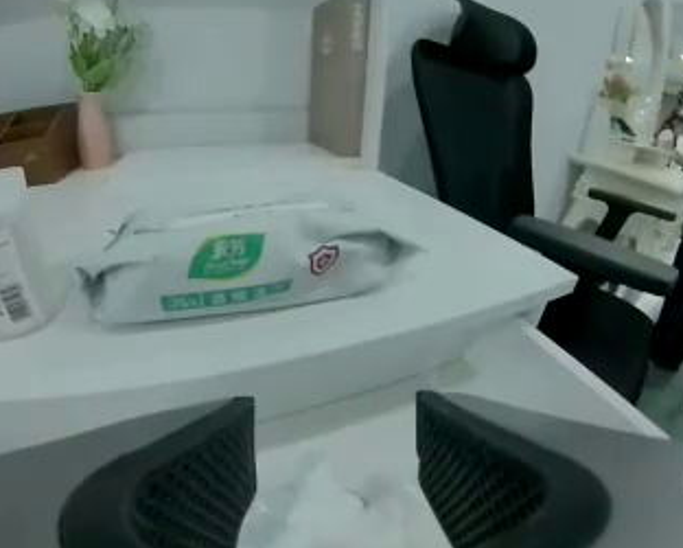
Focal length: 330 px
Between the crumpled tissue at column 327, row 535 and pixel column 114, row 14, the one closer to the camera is the crumpled tissue at column 327, row 535.
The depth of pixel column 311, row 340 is 16.6 cm.
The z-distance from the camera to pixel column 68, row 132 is 41.2 cm.
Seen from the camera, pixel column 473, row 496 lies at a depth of 7.1 cm.
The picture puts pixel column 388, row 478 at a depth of 21.6 cm.
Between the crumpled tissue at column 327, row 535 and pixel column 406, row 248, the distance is 18.5 cm.
